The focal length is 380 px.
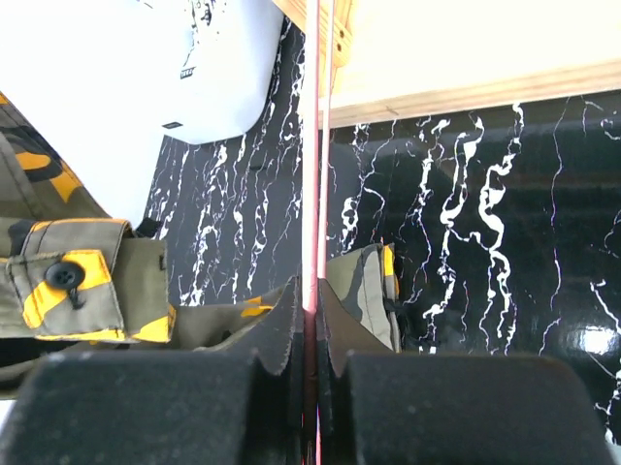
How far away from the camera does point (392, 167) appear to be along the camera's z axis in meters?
0.464

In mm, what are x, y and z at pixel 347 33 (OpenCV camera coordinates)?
(48, -291, 539)

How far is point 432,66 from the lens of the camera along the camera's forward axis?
0.454 metres

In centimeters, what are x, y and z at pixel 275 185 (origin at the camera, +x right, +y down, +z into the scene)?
(-6.0, -7.9, 58.6)

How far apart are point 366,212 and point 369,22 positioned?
281 mm

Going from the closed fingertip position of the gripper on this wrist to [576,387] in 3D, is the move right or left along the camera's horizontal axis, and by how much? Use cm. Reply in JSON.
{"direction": "right", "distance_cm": 2.5}

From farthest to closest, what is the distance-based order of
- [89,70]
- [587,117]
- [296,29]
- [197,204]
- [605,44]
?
[89,70]
[197,204]
[296,29]
[587,117]
[605,44]

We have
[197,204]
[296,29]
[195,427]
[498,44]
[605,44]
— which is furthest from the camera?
[197,204]

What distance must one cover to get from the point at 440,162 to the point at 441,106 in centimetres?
6.3

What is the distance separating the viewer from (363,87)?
1.683 feet

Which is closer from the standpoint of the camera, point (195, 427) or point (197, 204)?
point (195, 427)

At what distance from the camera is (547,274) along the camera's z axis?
337mm

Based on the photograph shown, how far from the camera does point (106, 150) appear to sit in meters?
0.840

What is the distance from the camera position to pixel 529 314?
33.9 cm

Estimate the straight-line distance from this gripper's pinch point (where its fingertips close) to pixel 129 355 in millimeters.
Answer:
116

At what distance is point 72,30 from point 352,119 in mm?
672

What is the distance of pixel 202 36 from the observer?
70.7 centimetres

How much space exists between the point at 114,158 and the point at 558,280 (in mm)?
876

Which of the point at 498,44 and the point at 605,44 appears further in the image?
the point at 498,44

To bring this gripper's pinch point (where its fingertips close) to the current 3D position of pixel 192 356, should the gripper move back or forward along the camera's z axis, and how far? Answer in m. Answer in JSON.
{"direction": "back", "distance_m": 0.115}

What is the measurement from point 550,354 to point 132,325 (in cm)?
32.8

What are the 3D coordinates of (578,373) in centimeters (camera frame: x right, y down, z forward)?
(21.7, 11.2, 30.8)

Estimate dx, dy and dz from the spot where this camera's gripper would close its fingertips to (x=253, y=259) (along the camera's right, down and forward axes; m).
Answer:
(-0.090, 0.015, 0.429)

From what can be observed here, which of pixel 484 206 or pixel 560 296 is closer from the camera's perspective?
pixel 560 296

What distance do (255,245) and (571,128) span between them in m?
0.419

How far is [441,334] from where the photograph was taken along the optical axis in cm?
38.2

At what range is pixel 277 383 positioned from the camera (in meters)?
0.043
